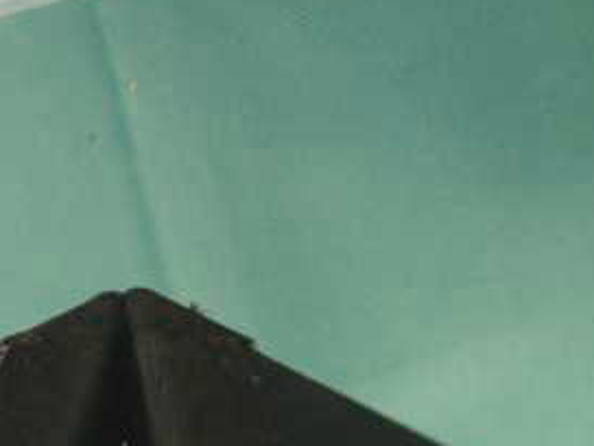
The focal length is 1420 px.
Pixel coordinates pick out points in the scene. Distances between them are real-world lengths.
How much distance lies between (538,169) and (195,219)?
8.1 cm

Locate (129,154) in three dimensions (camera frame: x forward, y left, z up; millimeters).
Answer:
(318, 37, 16)

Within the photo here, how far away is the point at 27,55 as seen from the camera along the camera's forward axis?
1.008 ft

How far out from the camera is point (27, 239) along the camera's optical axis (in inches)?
12.52

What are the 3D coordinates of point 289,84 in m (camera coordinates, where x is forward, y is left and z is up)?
(0.322, 0.002, 0.031)

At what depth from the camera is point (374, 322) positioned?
0.341 m

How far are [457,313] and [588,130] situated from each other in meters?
0.052

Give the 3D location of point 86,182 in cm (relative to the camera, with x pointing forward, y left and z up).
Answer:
(31.8, 4.7, 0.9)

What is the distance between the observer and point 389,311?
341mm

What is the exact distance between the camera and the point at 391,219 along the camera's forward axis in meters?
0.335

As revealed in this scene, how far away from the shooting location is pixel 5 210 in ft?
1.034

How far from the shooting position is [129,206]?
321mm

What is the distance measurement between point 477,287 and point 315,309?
39mm

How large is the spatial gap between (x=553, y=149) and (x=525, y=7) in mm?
34

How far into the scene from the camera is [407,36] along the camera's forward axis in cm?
32.5

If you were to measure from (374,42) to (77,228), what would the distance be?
7.9 centimetres

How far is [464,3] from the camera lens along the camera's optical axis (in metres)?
0.325
